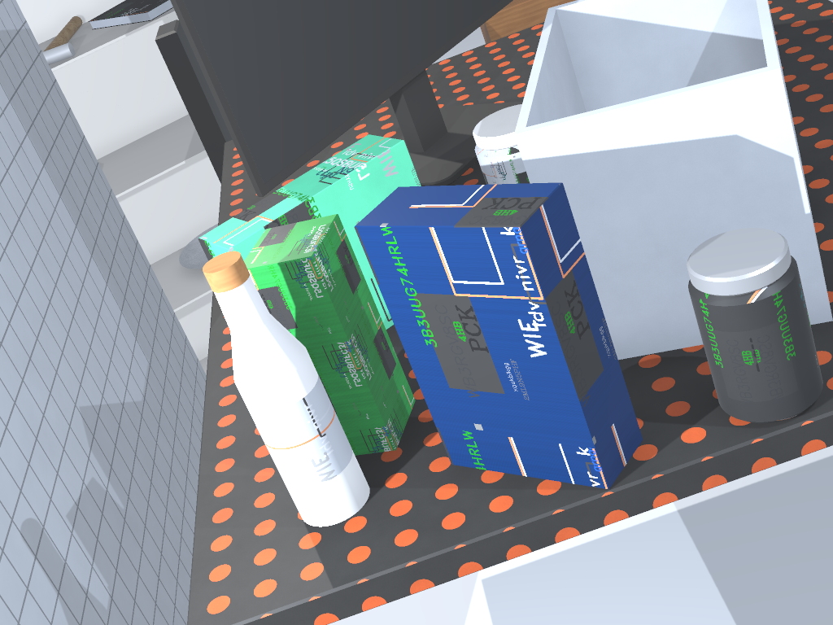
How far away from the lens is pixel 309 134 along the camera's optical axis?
54.93 inches

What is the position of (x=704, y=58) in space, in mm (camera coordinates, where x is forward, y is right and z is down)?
(1174, 278, -245)

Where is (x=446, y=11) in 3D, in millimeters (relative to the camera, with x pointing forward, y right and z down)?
(1566, 38, -387)

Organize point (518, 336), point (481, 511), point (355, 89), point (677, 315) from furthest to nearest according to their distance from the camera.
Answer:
point (355, 89) → point (677, 315) → point (481, 511) → point (518, 336)

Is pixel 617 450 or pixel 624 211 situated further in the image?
pixel 624 211

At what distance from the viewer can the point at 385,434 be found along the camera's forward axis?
101.7 centimetres

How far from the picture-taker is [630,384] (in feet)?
3.253

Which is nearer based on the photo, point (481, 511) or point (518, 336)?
point (518, 336)

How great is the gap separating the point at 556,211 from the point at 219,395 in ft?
1.689

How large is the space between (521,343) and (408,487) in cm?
19.0

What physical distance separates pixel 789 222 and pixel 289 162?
24.55 inches

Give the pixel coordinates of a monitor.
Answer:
(334, 76)

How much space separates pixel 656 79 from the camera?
119.4 centimetres

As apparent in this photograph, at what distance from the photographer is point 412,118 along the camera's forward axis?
1544 mm

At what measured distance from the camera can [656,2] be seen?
1154 millimetres

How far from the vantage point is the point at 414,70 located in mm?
1527

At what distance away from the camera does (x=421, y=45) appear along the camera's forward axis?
1534 mm

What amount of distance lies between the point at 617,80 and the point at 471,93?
544 millimetres
